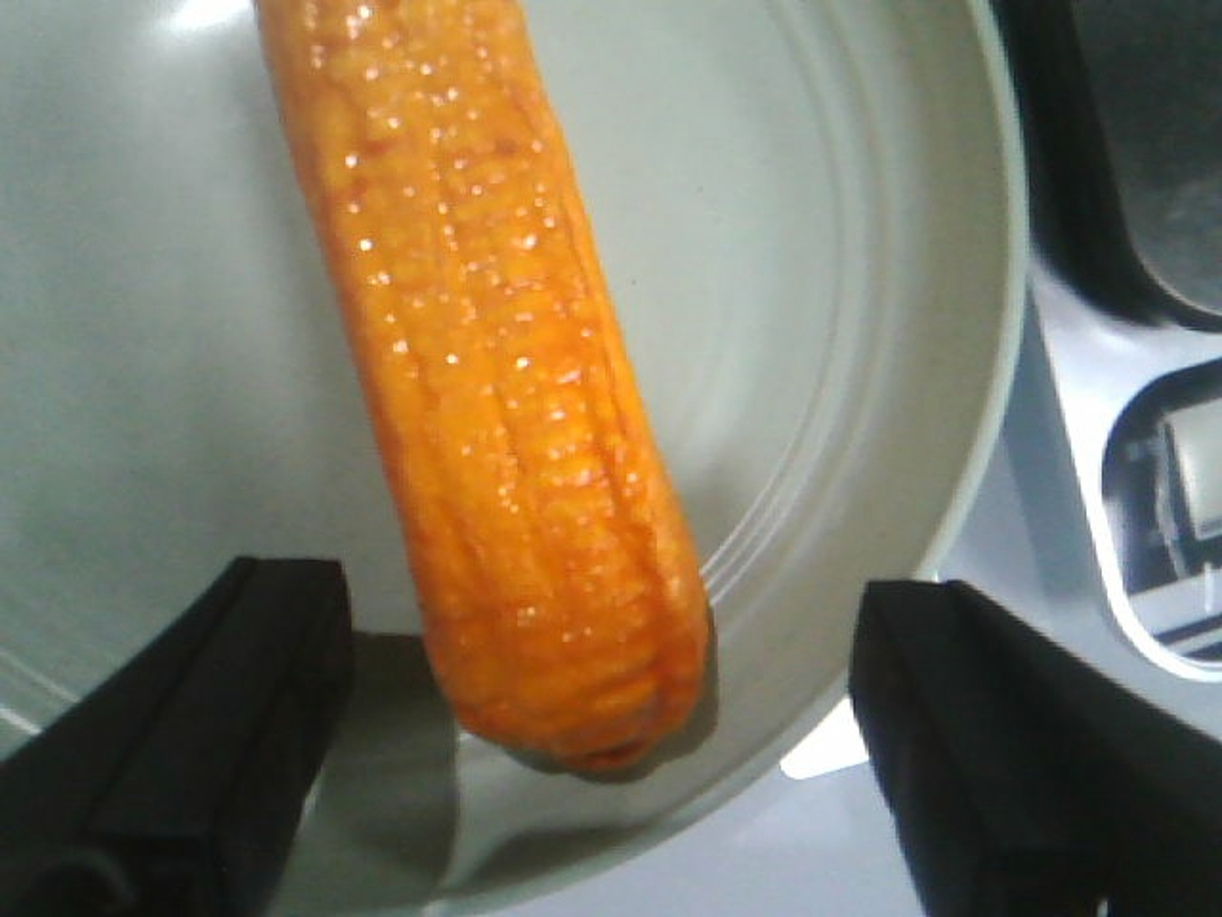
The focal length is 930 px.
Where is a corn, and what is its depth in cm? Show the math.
Pixel: (545, 530)
Opposite edges: (367, 403), (620, 334)
Apparent size = sqrt((620 - 367)^2 + (403 - 334)^2) = 262 px
Actual size: about 3.3 cm
Distance from the camera = focal length * actual size / apparent size = 930 * 3.3 / 262 = 11.7 cm
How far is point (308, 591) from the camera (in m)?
0.100
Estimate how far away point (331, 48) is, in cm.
11.6
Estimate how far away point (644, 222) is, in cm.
15.9
